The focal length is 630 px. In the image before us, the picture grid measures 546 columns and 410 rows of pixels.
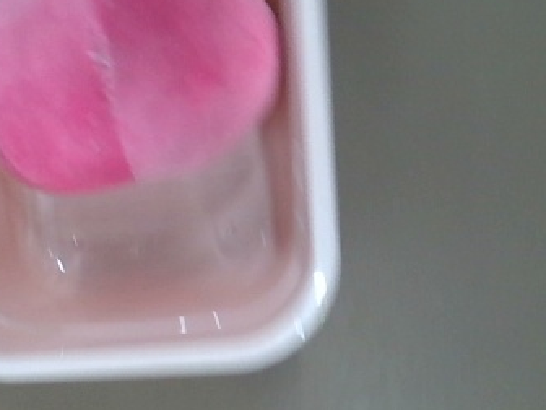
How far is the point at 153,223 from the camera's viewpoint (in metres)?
0.44

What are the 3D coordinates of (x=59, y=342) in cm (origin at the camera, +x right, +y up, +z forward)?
(-11.9, -7.7, 33.8)

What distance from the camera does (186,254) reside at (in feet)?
1.44

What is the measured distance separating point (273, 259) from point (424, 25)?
19.1 cm

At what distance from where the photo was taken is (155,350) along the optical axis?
32.0 cm

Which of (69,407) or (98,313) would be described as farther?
(69,407)

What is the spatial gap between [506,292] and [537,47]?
17.0cm

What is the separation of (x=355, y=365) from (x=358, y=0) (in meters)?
0.26

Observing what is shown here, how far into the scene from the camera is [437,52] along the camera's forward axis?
451 mm

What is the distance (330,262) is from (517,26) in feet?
0.79

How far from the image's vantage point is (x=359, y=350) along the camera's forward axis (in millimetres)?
462

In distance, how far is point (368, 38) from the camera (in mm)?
448

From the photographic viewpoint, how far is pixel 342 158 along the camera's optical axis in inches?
17.80

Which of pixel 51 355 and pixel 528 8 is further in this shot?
pixel 528 8

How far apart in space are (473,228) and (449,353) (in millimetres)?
92

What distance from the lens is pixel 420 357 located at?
464 mm

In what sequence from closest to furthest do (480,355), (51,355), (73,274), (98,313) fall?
(51,355), (98,313), (73,274), (480,355)

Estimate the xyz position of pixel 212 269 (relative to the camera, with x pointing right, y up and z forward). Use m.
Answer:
(-0.043, -0.045, 0.439)

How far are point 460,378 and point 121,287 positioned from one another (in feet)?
0.84

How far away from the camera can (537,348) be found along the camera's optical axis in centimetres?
46.6

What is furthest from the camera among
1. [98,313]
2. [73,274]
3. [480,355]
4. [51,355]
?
[480,355]

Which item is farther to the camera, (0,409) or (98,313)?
(0,409)

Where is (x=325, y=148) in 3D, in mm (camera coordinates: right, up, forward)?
(25, 27, 318)
